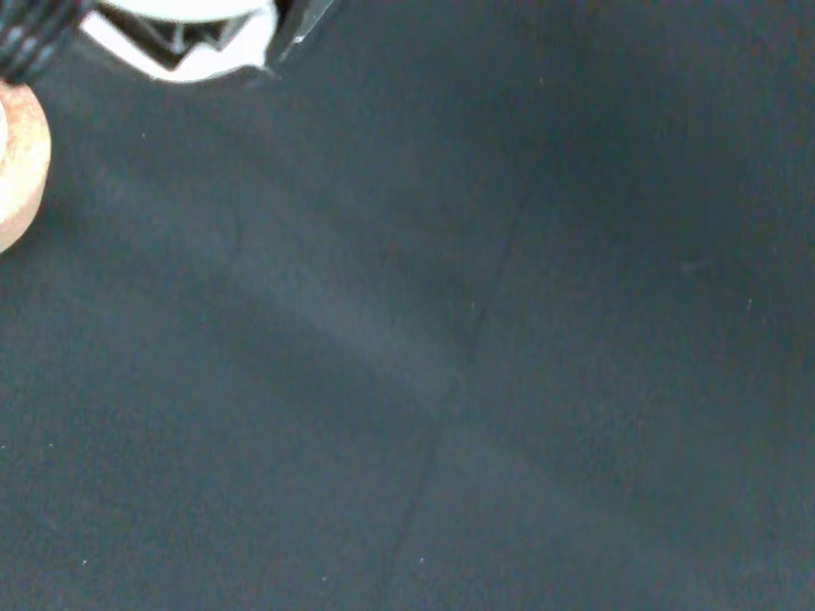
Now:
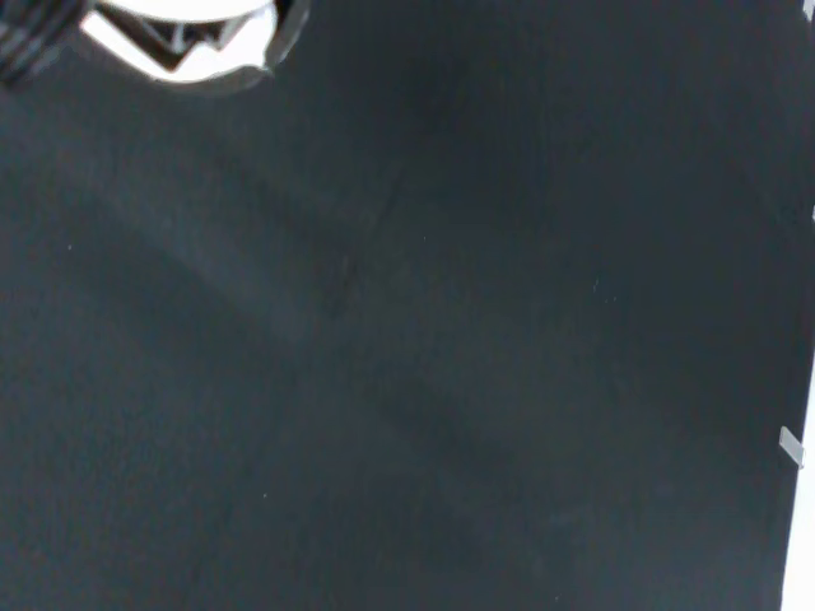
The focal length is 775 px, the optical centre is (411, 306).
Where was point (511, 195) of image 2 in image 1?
[640, 217]
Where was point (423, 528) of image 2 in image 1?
[600, 585]
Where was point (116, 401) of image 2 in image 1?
[262, 466]
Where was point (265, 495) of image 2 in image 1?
[423, 557]
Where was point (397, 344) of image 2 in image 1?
[541, 384]
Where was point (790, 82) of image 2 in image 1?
out of view
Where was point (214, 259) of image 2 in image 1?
[342, 313]
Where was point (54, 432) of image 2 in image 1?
[204, 502]
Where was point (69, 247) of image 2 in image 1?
[202, 316]
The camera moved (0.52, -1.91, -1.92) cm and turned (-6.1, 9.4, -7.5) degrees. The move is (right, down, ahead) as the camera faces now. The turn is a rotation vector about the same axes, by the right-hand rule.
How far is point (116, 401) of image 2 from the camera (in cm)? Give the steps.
Same point in image 1: (262, 466)
Lens distortion: small
Corrected for the turn = (262, 466) rotated by (6.1, -9.4, 7.5) degrees = (113, 357)
Disparity in y = 357 - 401 = -44 px
Pixels from centre = 357 - 306 = 51 px
Depth = (focal length · move down - pixels from centre · move ahead) / disparity = (775 · (-1.91) - 51 · (-1.92)) / (-44) = (-1480.25 - (-97.92)) / (-44) = -1382.33 / (-44) = 31.4 cm
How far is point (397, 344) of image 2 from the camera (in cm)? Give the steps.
Same point in image 1: (541, 384)
Lens distortion: small
Corrected for the turn = (541, 384) rotated by (6.1, -9.4, 7.5) degrees = (407, 309)
Disparity in y = 309 - 344 = -35 px
Pixels from centre = 309 - 306 = 3 px
Depth = (focal length · move down - pixels from centre · move ahead) / disparity = (775 · (-1.91) - 3 · (-1.92)) / (-35) = (-1480.25 - (-5.76)) / (-35) = -1474.49 / (-35) = 42.1 cm
